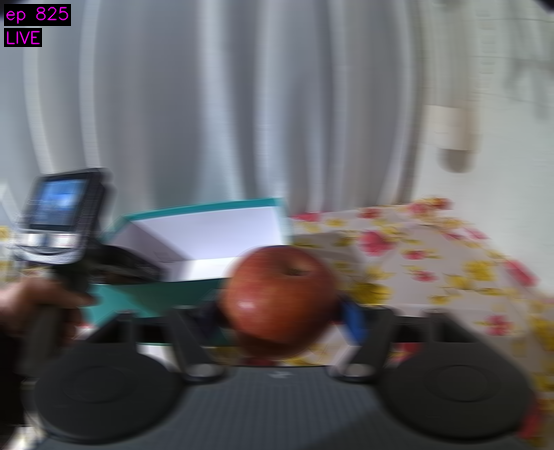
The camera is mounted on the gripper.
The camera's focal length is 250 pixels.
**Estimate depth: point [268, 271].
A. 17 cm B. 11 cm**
B. 11 cm

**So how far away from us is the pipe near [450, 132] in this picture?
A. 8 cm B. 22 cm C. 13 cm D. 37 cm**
D. 37 cm

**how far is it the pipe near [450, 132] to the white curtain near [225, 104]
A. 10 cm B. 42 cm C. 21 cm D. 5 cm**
B. 42 cm

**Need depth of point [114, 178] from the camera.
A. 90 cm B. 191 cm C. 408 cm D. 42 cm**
D. 42 cm

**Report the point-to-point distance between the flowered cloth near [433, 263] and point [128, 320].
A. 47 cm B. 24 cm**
A. 47 cm

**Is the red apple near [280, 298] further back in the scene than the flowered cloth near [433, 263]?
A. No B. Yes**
A. No

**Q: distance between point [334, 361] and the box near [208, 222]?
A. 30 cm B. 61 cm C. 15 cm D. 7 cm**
A. 30 cm

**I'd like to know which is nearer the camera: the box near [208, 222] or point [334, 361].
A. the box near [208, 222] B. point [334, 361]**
B. point [334, 361]

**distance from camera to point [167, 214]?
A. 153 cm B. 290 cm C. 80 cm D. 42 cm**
D. 42 cm

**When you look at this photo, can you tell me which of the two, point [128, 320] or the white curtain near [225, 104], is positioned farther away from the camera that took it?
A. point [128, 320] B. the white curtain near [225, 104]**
B. the white curtain near [225, 104]

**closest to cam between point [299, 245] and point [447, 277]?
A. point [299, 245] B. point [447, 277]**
B. point [447, 277]

